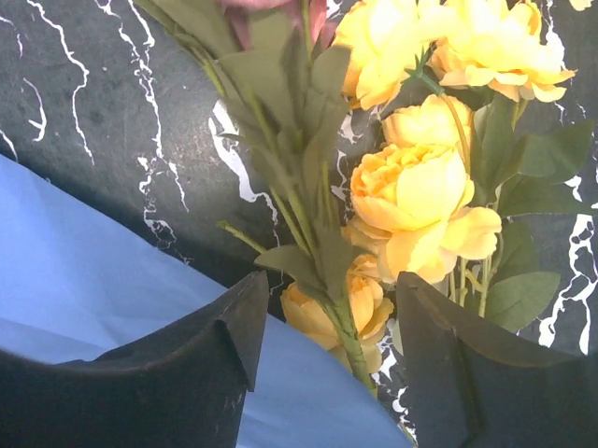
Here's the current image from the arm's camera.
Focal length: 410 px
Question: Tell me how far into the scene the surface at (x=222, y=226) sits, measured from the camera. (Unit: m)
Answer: It's about 0.213 m away.

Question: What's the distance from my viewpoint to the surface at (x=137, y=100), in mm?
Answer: Somewhere near 200 mm.

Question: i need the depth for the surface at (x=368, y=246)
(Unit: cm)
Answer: I'd estimate 18.1 cm.

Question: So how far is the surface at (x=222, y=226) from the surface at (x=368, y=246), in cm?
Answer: That's roughly 7.8 cm.

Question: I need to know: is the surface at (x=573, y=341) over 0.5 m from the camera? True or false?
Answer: false

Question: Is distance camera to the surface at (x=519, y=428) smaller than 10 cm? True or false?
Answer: true

